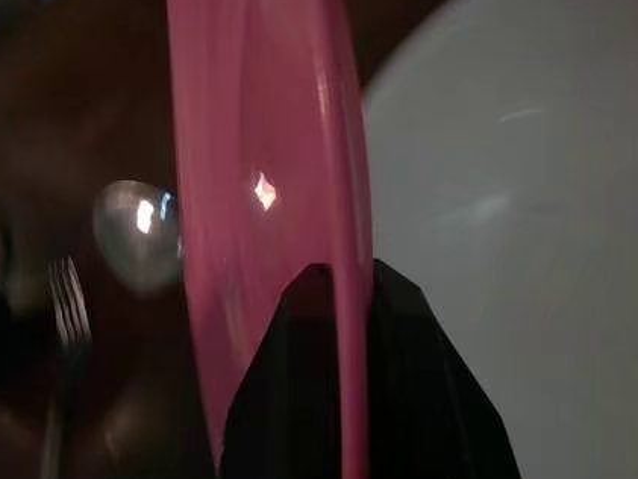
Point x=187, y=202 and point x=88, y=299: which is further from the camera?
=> point x=88, y=299
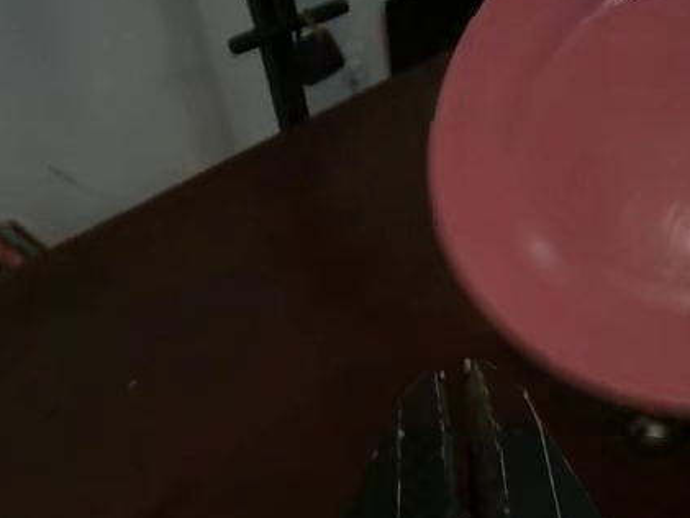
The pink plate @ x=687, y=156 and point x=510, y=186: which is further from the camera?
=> point x=510, y=186
